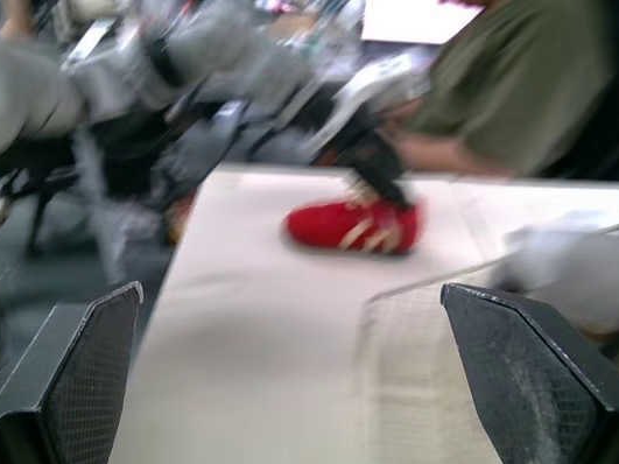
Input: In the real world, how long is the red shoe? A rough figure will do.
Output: close to 147mm
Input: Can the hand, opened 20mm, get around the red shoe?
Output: No
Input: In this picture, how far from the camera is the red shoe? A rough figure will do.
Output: Maybe 491mm.
